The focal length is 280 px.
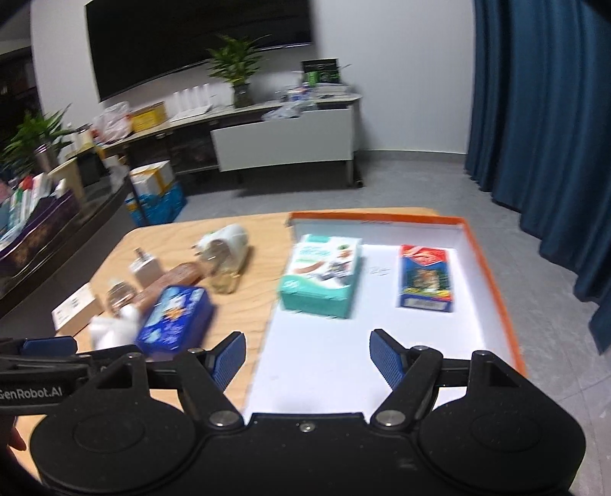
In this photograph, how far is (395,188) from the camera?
53.11 inches

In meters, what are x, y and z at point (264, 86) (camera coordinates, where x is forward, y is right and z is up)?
(1.343, -0.246, 1.012)

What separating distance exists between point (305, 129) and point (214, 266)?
970 mm

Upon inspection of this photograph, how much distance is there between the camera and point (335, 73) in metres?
1.208

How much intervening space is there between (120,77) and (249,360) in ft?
6.296

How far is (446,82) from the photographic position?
121.6 centimetres

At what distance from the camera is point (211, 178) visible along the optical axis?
5.286 feet

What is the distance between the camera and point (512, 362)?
182mm

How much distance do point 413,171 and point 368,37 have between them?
2.680 ft

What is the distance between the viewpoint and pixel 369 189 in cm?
134.5

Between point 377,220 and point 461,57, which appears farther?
point 461,57

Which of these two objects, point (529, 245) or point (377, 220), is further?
point (529, 245)

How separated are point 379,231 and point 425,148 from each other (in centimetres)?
150.5

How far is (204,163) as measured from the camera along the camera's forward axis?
4.421 ft

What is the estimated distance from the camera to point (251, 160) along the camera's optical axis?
119.3 centimetres

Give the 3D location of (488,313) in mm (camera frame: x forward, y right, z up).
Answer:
(240, 178, -44)

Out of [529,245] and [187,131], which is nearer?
[529,245]

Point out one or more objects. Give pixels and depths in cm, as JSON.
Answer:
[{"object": "teal bandage box", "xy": [321, 277], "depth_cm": 28.9}, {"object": "orange-rimmed tray", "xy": [472, 277], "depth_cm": 28.7}]
